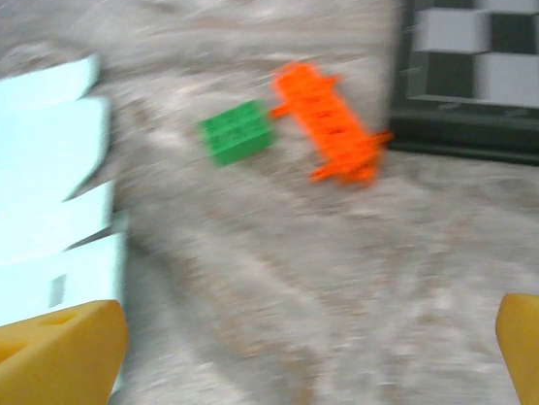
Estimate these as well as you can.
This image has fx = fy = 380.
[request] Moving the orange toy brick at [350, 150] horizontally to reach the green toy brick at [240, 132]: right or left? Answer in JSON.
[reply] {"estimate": "left"}
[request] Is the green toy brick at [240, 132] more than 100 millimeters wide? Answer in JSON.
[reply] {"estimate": false}
